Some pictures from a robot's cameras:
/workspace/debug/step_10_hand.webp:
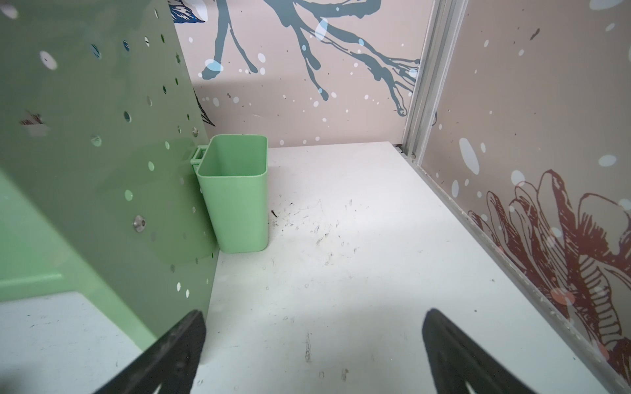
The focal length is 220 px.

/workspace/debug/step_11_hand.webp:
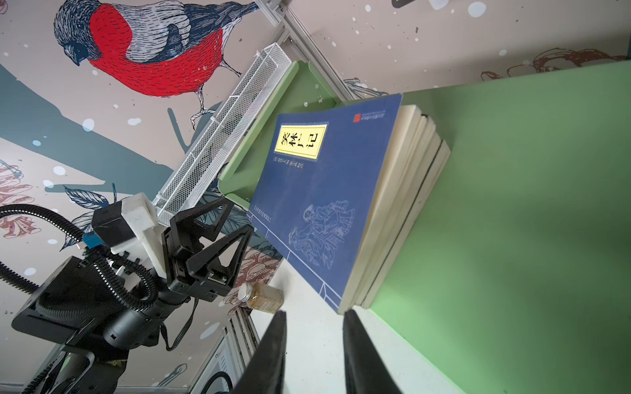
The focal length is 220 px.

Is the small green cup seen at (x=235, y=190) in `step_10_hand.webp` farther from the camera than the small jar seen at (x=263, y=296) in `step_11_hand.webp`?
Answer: No.
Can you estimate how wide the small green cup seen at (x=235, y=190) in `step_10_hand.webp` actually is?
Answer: 5.7 centimetres.
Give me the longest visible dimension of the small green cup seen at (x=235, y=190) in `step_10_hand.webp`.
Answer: 12.8 centimetres.
